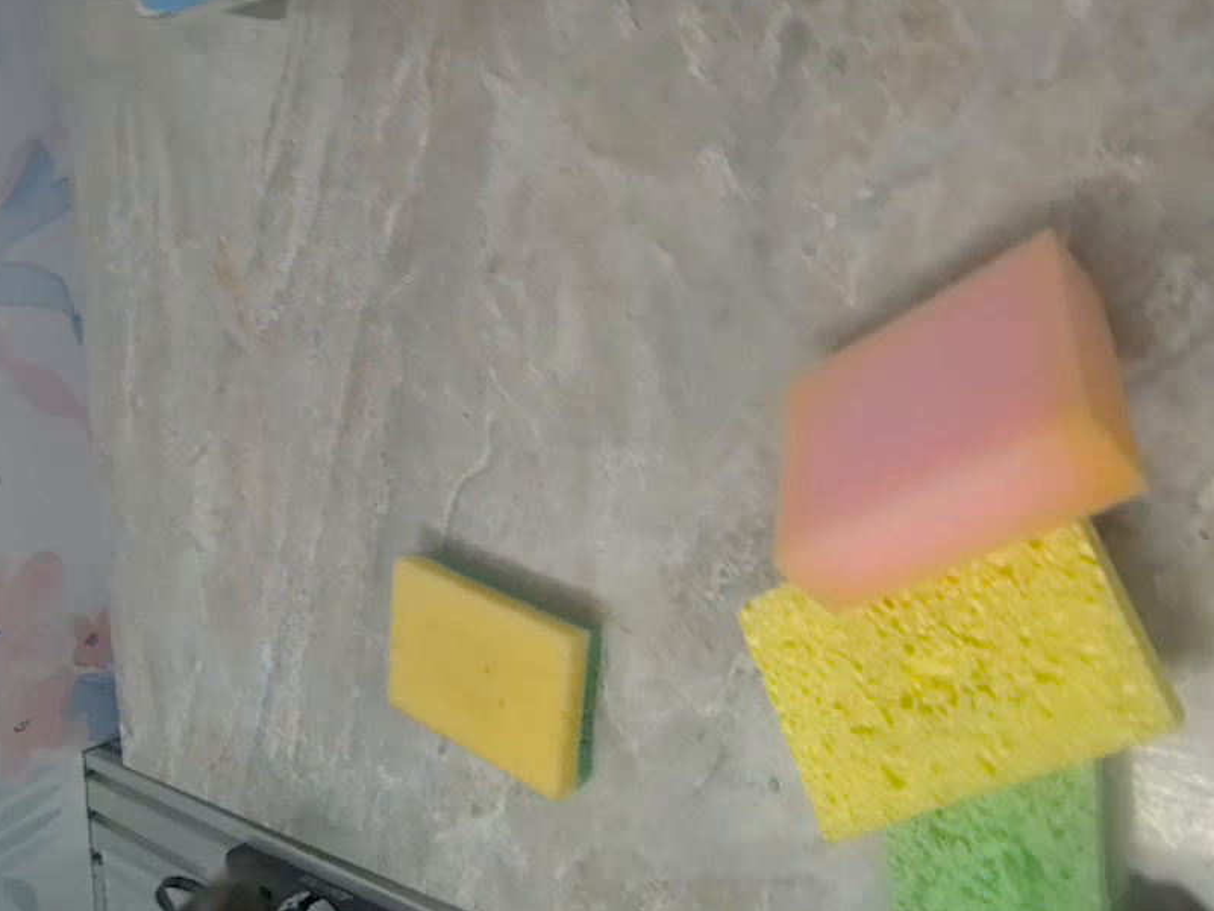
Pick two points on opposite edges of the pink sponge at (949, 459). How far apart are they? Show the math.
Physical span ~ 7.3 cm
Edges: (895, 321), (986, 552)
Span in pixels = sqrt((986 - 895)**2 + (552 - 321)**2) = 248 px
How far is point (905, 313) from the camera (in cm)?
34.4
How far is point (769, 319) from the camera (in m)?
0.38
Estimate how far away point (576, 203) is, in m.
0.43
